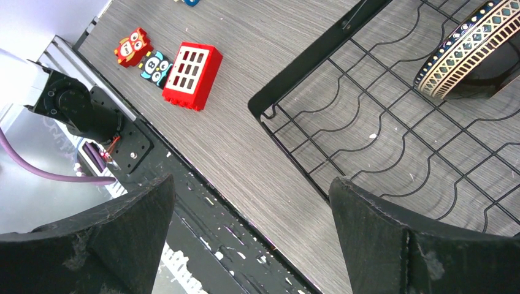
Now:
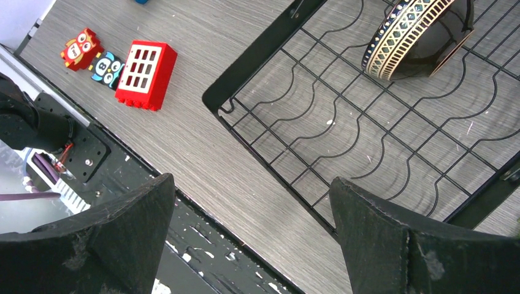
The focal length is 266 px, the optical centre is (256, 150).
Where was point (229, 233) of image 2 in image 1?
[262, 237]
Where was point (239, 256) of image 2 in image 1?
[270, 261]
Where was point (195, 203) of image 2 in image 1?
[230, 203]
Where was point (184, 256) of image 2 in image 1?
[217, 254]
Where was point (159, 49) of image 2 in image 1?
[207, 52]
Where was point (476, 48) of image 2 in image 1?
out of view
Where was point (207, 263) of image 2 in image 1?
[238, 263]
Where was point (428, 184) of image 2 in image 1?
[476, 209]
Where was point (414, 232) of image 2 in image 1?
on the gripper
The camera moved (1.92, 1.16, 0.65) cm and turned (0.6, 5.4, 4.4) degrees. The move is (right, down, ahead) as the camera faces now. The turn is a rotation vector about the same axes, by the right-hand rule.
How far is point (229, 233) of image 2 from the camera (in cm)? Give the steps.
Same point in image 1: (262, 237)
Lens distortion: small
Without the rotation = (262, 237) rotated by (-0.6, -5.4, -4.4) degrees = (244, 240)
Shift in x = 244 - 229 = 15 px
Pixels from centre = 244 - 256 = -12 px
Depth = (focal length * move right - pixels from centre * move ahead) / shift = (266 * 1.92 - (-12) * 0.65) / 15 = (510.72 - (-7.8)) / 15 = 518.52 / 15 = 34.6 cm
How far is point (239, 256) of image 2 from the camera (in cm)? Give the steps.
Same point in image 1: (270, 261)
Lens distortion: small
Without the rotation = (270, 261) rotated by (-0.6, -5.4, -4.4) degrees = (254, 264)
Shift in x = 254 - 239 = 15 px
Pixels from centre = 254 - 256 = -2 px
Depth = (focal length * move right - pixels from centre * move ahead) / shift = (266 * 1.92 - (-2) * 0.65) / 15 = (510.72 - (-1.3)) / 15 = 512.02 / 15 = 34.1 cm
